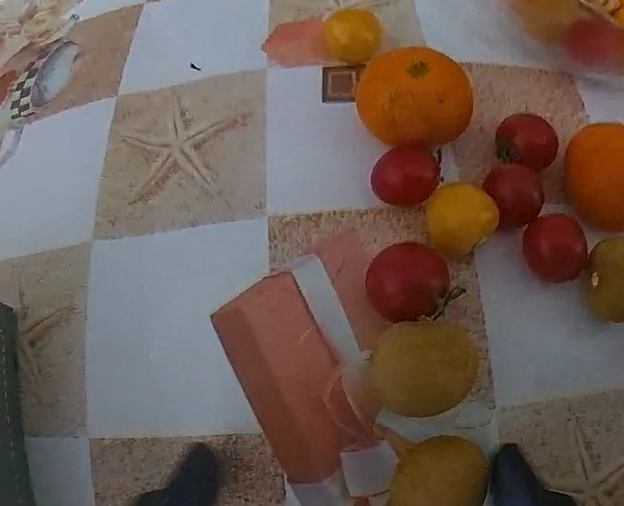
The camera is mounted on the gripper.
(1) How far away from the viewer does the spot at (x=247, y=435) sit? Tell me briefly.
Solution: Approximately 12.1cm.
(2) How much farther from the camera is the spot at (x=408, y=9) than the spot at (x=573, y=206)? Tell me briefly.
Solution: The spot at (x=408, y=9) is farther by 4.0cm.
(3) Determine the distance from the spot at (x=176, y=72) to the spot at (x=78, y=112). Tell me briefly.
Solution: roughly 4.5cm
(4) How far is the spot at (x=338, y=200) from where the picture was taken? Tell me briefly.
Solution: Maybe 14.5cm.
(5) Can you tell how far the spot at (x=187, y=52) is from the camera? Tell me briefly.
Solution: Estimated at 17.5cm.
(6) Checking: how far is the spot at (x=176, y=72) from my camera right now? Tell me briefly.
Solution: Close to 17.1cm.
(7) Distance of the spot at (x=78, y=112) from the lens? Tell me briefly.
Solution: Depth: 16.9cm.
